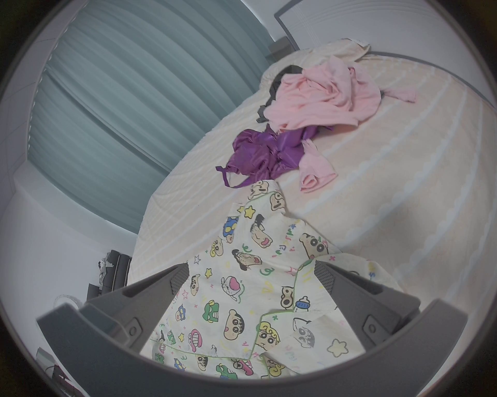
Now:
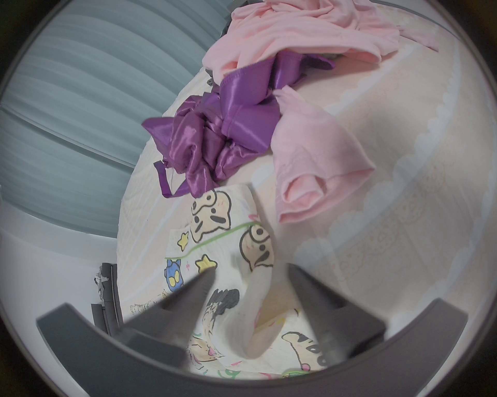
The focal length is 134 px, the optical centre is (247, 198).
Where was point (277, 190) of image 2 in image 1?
[299, 181]
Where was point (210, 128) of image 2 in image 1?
[271, 153]
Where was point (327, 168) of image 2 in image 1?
[319, 174]
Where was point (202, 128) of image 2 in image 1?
[269, 153]
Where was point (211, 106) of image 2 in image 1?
[270, 142]
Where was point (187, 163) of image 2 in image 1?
[260, 167]
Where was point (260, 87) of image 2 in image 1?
[296, 139]
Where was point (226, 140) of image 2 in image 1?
[278, 160]
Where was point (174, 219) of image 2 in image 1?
[234, 200]
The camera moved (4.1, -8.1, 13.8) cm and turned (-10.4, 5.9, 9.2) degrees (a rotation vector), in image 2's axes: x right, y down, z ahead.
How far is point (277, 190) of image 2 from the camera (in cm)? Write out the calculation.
Same point in image 1: (299, 181)
Lens distortion: small
Without the rotation = (299, 181) rotated by (10.4, -5.9, -9.2) degrees = (280, 149)
Parallax in y = 149 − 190 = -41 px
Pixels from centre = 149 − 198 = -49 px
Depth = (focal length × move down − pixels from centre × move ahead) ÷ parallax = (134 × (-8.1) − (-49) × 13.8) ÷ (-41) = (-1085.4 − (-676.2)) ÷ (-41) = -409.2 ÷ (-41) = 10.0 cm
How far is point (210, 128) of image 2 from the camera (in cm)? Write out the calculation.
Same point in image 1: (271, 153)
Lens distortion: too large to triangulate
Depth ≈ 11.5 cm
